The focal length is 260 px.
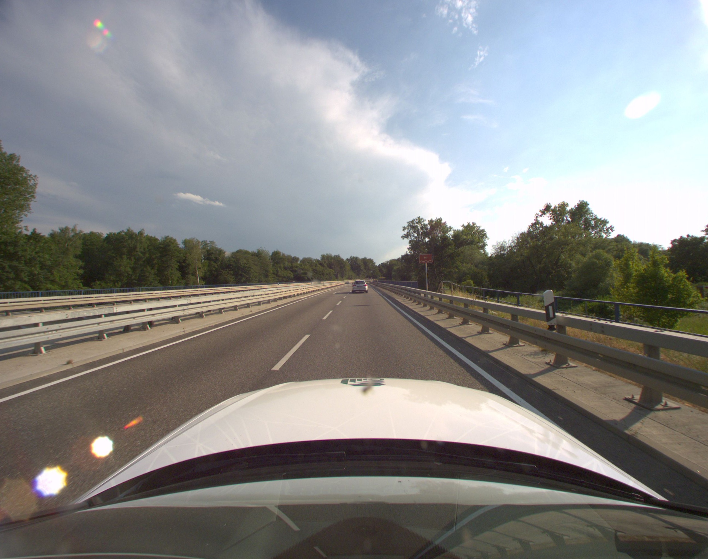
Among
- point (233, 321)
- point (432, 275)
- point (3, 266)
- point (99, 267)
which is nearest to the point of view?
point (233, 321)

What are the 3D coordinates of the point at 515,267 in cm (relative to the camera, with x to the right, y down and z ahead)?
(4183, -280, 7067)

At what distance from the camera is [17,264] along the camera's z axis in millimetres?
32924

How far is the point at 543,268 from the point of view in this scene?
67639mm

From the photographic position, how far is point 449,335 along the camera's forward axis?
696 centimetres

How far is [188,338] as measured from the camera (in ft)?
23.2

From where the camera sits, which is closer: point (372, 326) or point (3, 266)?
point (372, 326)

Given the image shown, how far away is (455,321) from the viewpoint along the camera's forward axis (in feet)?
28.2

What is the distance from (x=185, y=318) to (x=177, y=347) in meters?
5.45

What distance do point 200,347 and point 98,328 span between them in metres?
2.95

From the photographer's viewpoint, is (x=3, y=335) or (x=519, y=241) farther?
(x=519, y=241)

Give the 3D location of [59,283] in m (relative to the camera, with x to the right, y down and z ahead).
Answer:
(-44.16, 0.79, 39.03)

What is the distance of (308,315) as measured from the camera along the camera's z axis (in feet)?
37.6

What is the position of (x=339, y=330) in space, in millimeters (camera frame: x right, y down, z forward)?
(-569, 1548, 7970)

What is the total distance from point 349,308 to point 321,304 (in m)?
3.12

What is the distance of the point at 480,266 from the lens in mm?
69064

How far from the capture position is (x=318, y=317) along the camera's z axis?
34.9 feet

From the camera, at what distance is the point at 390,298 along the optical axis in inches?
797

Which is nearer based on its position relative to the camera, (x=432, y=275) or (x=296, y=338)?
(x=296, y=338)

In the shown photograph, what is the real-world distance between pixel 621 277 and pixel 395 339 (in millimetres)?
17081

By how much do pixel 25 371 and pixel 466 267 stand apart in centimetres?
7247

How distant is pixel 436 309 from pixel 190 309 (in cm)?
1006

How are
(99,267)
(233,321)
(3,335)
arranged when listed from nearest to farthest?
1. (3,335)
2. (233,321)
3. (99,267)
